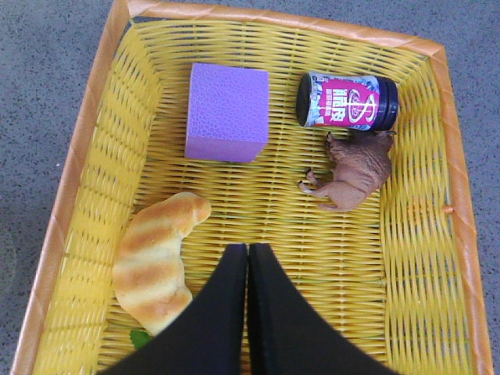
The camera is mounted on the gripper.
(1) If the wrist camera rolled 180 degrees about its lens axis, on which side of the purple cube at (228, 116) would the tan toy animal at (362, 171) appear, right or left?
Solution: left
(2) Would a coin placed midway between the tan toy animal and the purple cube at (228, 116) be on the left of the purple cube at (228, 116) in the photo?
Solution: no
